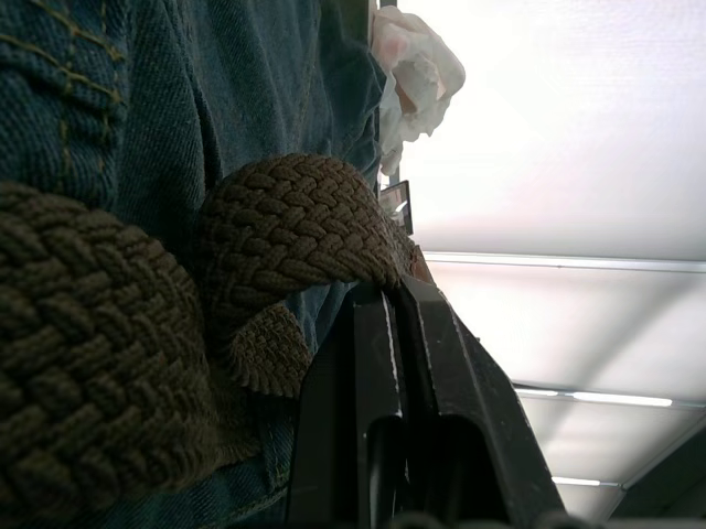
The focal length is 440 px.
[INFO] camera proximity pixel <186, 60> vs the braided belt at <286, 227>: braided belt at <286, 227>
[INFO] farther one between pixel <61, 19> and pixel <169, 94>: pixel <169, 94>
[INFO] which farther pixel <228, 487> or pixel <429, 511>: pixel <228, 487>
[INFO] range to pixel <423, 403> (cm): 6
[INFO] line length pixel <61, 19> to pixel <169, 94> (cm): 3
[INFO] camera depth of pixel <460, 397> (cm): 6
